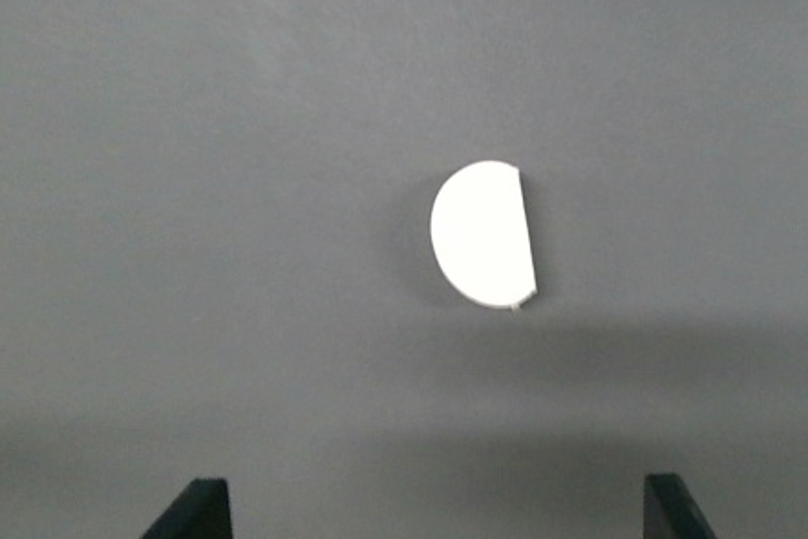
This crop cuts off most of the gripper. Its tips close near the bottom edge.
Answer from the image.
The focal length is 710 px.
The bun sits 16.8 cm from the gripper's fingertips.
